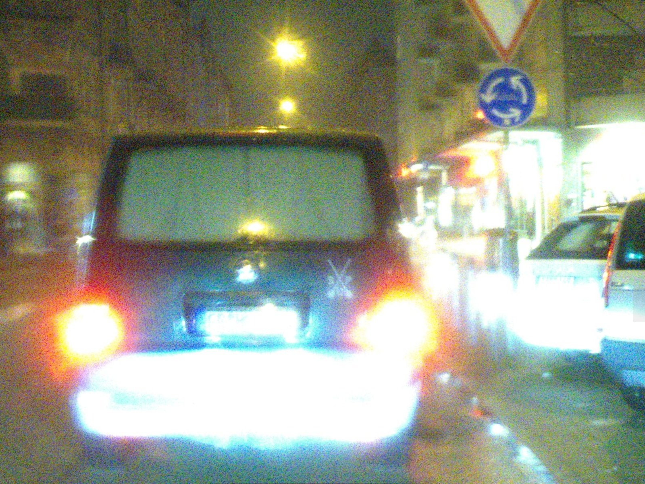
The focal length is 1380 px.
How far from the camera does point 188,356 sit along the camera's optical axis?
6.92 metres

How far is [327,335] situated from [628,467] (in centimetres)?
222

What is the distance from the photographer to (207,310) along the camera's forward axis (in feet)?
22.8

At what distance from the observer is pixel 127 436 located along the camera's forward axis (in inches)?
271

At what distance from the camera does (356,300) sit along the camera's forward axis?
22.8ft

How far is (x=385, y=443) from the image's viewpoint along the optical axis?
6986mm

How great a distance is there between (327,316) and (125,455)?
1214mm

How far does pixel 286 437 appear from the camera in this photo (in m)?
6.89

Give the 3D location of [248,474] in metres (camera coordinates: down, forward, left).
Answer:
(1.17, 6.98, 0.37)

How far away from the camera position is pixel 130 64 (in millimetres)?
61298

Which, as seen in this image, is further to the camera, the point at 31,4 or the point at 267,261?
the point at 31,4

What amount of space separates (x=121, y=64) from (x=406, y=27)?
161ft

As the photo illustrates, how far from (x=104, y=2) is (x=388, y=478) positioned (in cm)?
5198

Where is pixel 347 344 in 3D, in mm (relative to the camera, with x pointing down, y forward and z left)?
(508, 6927, -125)

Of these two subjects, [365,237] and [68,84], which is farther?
[68,84]

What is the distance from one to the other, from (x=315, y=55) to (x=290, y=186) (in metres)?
0.71

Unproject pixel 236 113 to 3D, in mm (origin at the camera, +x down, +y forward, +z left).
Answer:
(-649, 7013, 440)

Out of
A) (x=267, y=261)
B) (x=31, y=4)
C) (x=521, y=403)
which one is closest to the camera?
(x=267, y=261)

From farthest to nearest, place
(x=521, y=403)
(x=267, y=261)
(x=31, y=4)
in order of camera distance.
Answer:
(x=31, y=4), (x=521, y=403), (x=267, y=261)

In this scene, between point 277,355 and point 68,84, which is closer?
point 277,355

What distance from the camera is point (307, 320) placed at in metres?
6.95

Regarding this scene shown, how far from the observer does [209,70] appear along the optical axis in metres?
6.84

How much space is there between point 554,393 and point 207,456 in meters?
4.87
